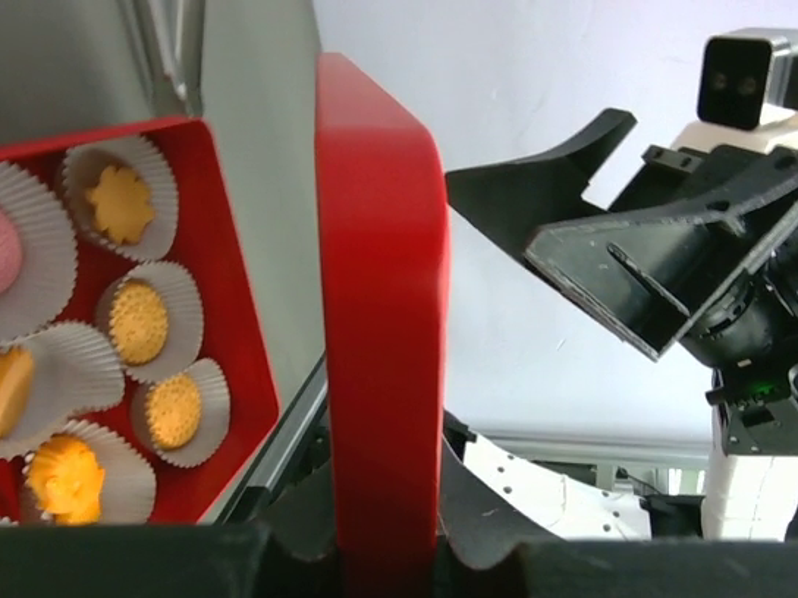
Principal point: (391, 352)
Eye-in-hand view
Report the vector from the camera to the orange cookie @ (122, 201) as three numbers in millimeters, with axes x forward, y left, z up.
(316, 150, 84)
